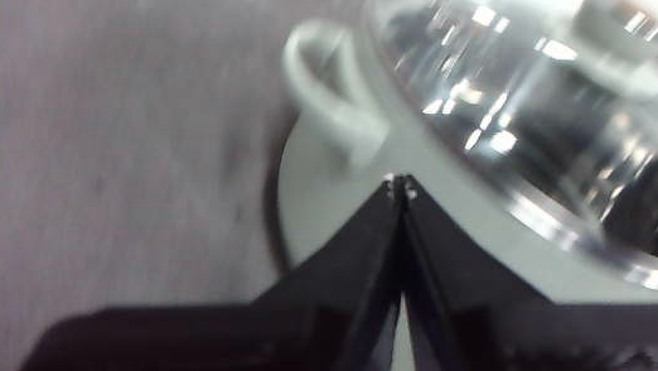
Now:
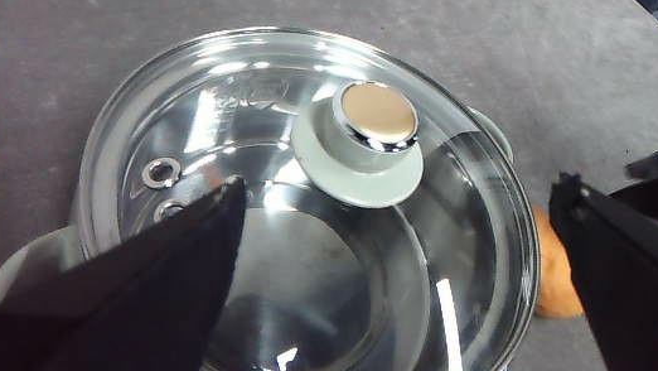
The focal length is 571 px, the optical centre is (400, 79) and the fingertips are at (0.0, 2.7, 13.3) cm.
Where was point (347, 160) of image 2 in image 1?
[602, 42]
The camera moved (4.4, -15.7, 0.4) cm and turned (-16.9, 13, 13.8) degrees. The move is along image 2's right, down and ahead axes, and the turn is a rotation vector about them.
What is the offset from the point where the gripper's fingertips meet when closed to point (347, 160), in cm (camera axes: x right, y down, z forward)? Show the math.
Match in image 1: (602, 42)
Lens distortion: small
Without the rotation = (602, 42) rotated by (16.9, -13, -13.8) degrees = (439, -162)
Disparity in y = -162 - 160 = -322 px
Pixels from centre = -162 - 79 = -241 px
Depth = (focal length * move down - pixels from centre * move ahead) / disparity = (571 * (-15.7) - (-241) * 0.4) / (-322) = (-8964.7 - (-96.4)) / (-322) = -8868.3 / (-322) = 27.5 cm
Right of the camera = (x - centre x) * depth / focal length = (347 - 400) * 27.5 / 571 = -2.6 cm
Down from the camera = (y - centre y) * depth / focal length = (160 - 79) * 27.5 / 571 = 3.9 cm
Offset = (right, down, depth) - fingertips = (-2.6, 3.9, 27.5) - (0.0, 2.7, 13.3) = (-2.6, 1.2, 14.2) cm
Is that point where the fingertips would close? no
